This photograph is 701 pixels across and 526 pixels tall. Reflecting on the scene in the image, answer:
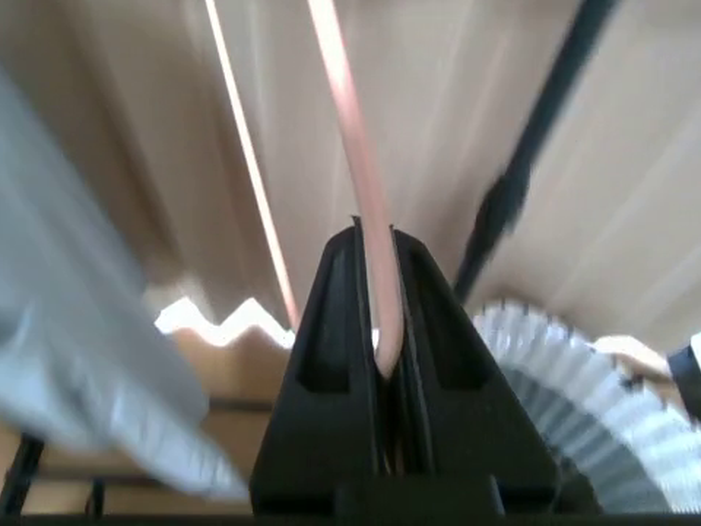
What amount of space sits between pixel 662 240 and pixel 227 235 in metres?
0.785

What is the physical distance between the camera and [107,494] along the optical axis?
948mm

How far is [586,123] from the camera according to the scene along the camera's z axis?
2.128 ft

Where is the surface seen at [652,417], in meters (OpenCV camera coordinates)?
(0.423, 0.216, 0.673)

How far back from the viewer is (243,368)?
3.611ft

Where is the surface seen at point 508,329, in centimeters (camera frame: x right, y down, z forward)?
(25.6, 10.7, 77.4)

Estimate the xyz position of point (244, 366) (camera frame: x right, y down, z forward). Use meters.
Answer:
(-0.245, 0.240, 1.103)

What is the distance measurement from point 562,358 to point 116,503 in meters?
0.894

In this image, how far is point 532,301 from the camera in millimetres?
1002

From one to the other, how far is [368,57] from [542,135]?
35.9cm

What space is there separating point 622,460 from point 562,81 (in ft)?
2.213

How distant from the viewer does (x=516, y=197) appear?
1.380 ft

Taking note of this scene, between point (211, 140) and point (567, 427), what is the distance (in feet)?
2.531

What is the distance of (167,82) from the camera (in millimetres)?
644

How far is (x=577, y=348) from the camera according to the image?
732 millimetres

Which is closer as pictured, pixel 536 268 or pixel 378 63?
pixel 378 63

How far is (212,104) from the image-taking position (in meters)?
0.681

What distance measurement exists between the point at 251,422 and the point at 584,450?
0.659 metres

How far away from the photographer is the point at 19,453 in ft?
3.157
